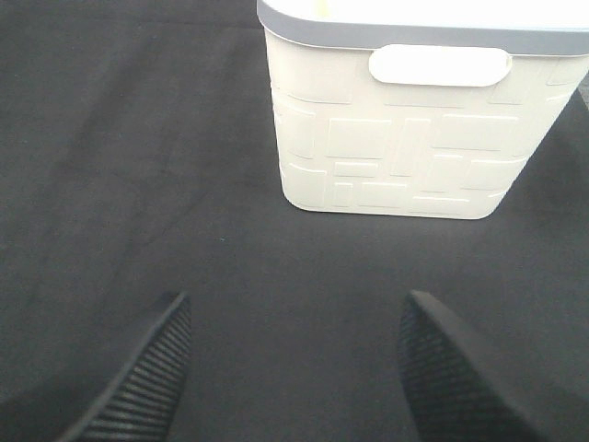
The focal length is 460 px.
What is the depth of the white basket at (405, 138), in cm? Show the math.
True size ≈ 21.7 cm
Edge pixels: (273, 110), (562, 110)
Size in pixels = 562 − 273 = 289 px
Depth = focal length × true size ÷ size in pixels = 460 × 21.7 ÷ 289 = 34.5 cm
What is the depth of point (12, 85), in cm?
56.0
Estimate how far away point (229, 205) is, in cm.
45.2
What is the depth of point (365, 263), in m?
0.415
